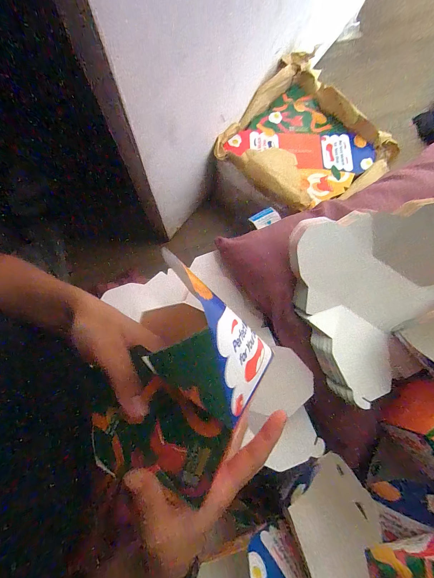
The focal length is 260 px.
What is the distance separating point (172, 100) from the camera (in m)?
0.347

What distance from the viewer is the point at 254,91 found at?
1.686 ft

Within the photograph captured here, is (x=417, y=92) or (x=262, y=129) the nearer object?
(x=262, y=129)

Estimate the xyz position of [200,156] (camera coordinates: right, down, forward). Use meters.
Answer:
(-0.032, -0.248, 0.487)

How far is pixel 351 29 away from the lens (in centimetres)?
82.2

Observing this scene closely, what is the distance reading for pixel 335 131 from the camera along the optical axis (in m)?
0.548

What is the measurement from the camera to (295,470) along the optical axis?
360mm

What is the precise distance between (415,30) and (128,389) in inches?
50.85

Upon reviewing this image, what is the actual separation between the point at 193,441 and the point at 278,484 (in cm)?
28.5

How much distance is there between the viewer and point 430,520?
31.1 cm

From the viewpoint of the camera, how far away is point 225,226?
53.3 centimetres

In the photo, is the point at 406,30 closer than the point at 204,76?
No

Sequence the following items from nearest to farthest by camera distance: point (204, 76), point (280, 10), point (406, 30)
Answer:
point (204, 76) → point (280, 10) → point (406, 30)

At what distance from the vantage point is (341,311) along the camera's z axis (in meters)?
0.374

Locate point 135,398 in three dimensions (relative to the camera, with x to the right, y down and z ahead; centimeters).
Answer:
(-5.4, 7.2, 17.2)

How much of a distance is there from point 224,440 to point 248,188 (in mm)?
464

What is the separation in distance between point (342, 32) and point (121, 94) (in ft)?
3.071

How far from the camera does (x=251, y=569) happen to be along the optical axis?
0.976 ft

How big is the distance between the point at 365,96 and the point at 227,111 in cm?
56.2

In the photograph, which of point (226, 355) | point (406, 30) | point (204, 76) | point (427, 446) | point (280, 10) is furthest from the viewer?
point (406, 30)

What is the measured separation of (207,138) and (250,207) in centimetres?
15.0

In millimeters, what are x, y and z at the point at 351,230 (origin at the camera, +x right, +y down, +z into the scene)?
(190, -83, 366)

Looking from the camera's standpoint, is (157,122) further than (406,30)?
No
